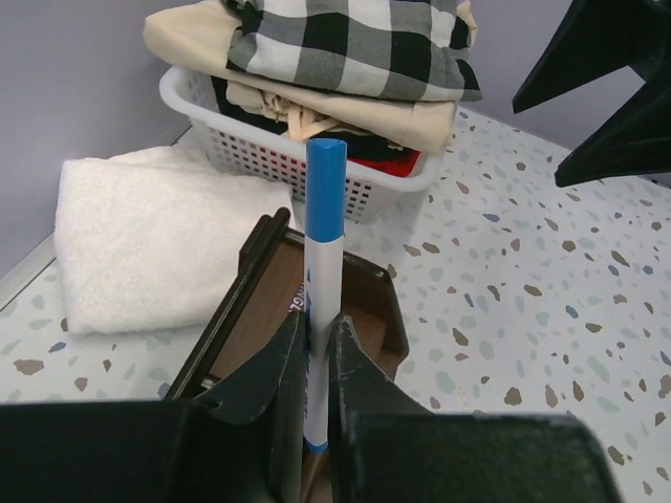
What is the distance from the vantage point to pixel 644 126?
21.5cm

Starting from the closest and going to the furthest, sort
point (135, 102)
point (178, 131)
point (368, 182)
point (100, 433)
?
1. point (100, 433)
2. point (368, 182)
3. point (135, 102)
4. point (178, 131)

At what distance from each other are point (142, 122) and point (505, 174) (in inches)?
18.01

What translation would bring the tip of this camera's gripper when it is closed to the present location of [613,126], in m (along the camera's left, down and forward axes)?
(-0.157, -0.095, 0.073)

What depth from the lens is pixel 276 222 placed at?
0.821 feet

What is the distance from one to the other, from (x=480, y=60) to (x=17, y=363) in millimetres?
675

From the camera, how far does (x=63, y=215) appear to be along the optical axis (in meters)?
0.36

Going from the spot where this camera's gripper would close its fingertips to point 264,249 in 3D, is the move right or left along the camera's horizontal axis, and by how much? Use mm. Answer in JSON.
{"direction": "left", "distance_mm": 37}

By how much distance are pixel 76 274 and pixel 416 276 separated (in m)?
0.31

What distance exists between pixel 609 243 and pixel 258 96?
1.497ft

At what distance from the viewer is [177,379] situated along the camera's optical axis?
188 millimetres

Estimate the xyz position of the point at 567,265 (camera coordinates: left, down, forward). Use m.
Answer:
(-0.264, 0.013, 0.476)

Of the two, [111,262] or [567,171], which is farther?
[111,262]

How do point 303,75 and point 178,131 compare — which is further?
point 178,131

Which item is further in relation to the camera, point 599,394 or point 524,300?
point 524,300

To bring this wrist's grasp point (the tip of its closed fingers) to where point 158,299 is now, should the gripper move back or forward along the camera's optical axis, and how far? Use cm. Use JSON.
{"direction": "forward", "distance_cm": 18.1}

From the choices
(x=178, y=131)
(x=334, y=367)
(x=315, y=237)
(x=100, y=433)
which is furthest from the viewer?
(x=178, y=131)

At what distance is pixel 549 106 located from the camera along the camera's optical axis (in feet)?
2.07

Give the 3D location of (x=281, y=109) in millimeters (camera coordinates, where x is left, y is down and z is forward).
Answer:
(56, -133, 374)

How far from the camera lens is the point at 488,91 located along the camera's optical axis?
649 mm

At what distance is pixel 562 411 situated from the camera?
36.9cm

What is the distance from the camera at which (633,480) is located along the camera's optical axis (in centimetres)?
34.5

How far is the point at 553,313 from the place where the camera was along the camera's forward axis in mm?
430

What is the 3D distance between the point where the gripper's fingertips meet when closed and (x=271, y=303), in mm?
90

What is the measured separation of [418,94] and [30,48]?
1.033 ft

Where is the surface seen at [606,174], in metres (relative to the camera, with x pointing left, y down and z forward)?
(-0.157, -0.048, 0.240)

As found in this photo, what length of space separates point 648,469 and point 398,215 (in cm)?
33.0
